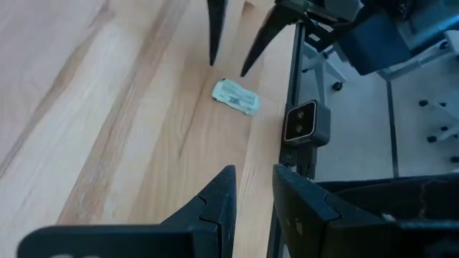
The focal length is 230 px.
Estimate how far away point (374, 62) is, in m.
1.022
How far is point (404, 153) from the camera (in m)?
1.888
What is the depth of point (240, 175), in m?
0.239
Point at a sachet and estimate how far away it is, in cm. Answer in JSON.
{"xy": [235, 96], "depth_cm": 26.2}
